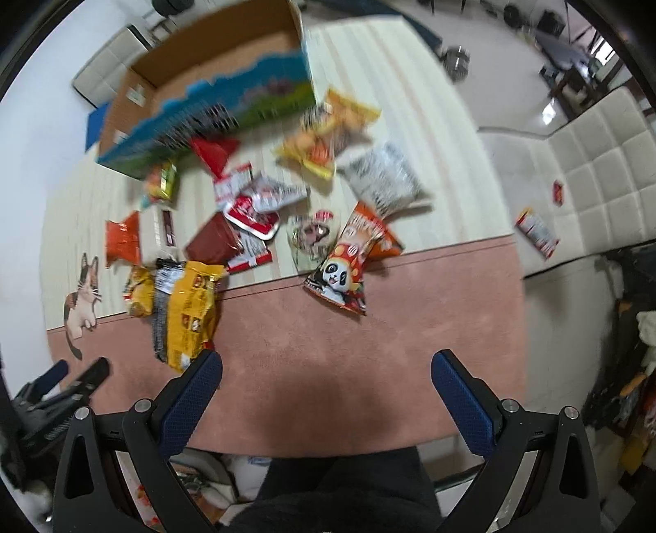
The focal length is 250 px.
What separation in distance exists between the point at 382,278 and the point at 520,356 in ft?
0.729

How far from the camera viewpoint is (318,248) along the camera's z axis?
0.287 meters

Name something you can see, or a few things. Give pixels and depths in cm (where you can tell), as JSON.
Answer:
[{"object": "panda packet", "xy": [342, 273], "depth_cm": 26.7}, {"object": "white quilted sofa", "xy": [591, 172]}]

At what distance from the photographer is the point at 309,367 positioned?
29.2 cm

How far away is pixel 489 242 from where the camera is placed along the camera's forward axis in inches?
10.20

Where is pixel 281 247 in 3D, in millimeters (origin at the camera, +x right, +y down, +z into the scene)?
(-55, -36, 297)

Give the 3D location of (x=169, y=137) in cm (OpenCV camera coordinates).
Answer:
(-21.5, -19.0, 25.5)

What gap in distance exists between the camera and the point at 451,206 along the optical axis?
26.6 cm

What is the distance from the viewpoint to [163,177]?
302mm

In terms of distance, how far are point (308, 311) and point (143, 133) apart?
0.318 meters

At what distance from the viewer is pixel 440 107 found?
265 millimetres

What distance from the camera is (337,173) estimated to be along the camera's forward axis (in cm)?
28.6

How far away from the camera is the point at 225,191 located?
1.015ft

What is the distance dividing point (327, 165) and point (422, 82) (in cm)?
20.5

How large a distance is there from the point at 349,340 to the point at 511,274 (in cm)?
21.9
